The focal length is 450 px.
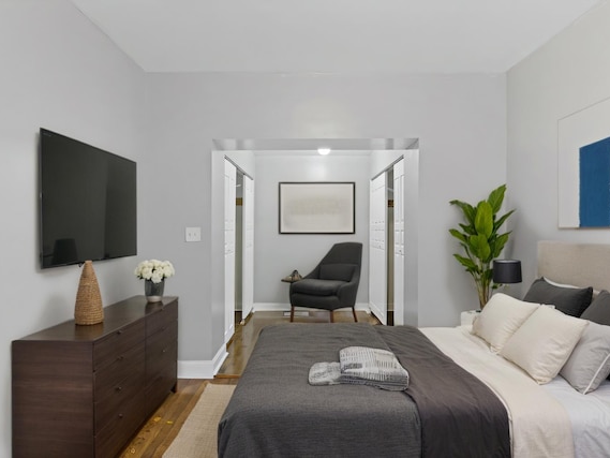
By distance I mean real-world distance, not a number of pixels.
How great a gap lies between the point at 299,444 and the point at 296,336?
121 cm

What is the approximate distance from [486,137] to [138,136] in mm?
3062

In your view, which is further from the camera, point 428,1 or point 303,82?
point 303,82

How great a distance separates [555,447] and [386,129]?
2.87 metres

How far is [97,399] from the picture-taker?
7.53 feet

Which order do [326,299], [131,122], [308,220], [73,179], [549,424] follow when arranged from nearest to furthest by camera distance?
[549,424] < [73,179] < [131,122] < [326,299] < [308,220]

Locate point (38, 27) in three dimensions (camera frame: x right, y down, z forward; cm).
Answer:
(-143, -108, 245)

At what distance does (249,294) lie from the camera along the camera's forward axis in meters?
6.63

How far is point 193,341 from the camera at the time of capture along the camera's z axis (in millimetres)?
4075

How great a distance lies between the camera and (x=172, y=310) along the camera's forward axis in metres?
3.56

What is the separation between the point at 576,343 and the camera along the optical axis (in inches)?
84.8

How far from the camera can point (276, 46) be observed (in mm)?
3447

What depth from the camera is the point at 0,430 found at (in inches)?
85.1

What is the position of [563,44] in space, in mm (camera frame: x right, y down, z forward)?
(1826, -1303, 3131)

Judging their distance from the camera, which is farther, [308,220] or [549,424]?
[308,220]

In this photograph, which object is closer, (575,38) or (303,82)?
(575,38)

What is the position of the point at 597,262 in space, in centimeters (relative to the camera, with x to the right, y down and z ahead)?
(175, 20, 265)

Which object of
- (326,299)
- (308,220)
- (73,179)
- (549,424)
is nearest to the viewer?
(549,424)

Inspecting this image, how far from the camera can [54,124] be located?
8.54 ft

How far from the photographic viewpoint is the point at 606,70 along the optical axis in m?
2.67

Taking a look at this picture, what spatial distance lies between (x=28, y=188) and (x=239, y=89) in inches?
84.8

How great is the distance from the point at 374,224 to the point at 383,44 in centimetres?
347

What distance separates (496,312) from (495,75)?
2.32 meters
